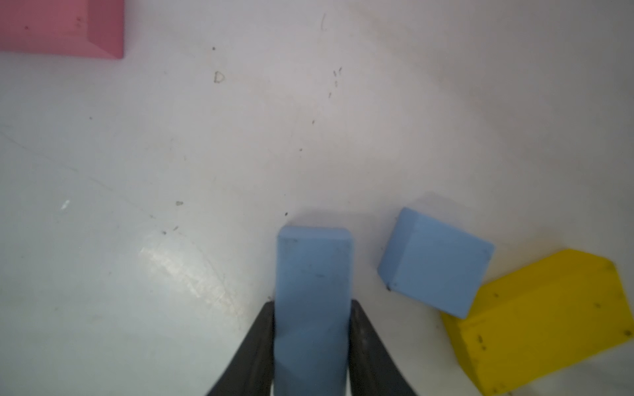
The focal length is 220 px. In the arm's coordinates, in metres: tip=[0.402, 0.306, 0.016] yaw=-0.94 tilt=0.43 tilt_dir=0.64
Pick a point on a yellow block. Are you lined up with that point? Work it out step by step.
Yellow block: pixel (551, 314)
Spot straight below the gripper: (310, 316)
Gap right in the picture ≈ 0.090 m
Gap up in the picture ≈ 0.008 m
Picture right, in the arm's axes = (cos(yaw), sin(yaw)) = (cos(-0.94), sin(-0.94)) = (0.590, -0.808)
Picture up, in the arm's axes = (-sin(yaw), cos(yaw)) = (0.808, 0.590)
Move = gap right · picture right + gap up · picture up = 0.090 · (0.590, -0.808) + 0.008 · (0.808, 0.590) = (0.060, -0.068) m
New position = tip + move = (0.402, 0.306) + (0.060, -0.068) = (0.462, 0.238) m
Distance to move = √(0.060² + (-0.068)²) = 0.091 m
Lined up (within 0.02 m)? 0.091 ≥ 0.02, so no
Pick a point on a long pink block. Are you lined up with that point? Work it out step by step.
Long pink block: pixel (78, 28)
Spot straight below the gripper: (310, 316)
Gap right in the picture ≈ -0.083 m
Gap up in the picture ≈ 0.103 m
Picture right, in the arm's axes = (cos(yaw), sin(yaw)) = (cos(-0.94), sin(-0.94)) = (0.590, -0.808)
Picture up, in the arm's axes = (-sin(yaw), cos(yaw)) = (0.808, 0.590)
Move = gap right · picture right + gap up · picture up = -0.083 · (0.590, -0.808) + 0.103 · (0.808, 0.590) = (0.034, 0.128) m
New position = tip + move = (0.402, 0.306) + (0.034, 0.128) = (0.436, 0.434) m
Distance to move = √(0.034² + 0.128²) = 0.132 m
Lined up (within 0.02 m)? 0.132 ≥ 0.02, so no
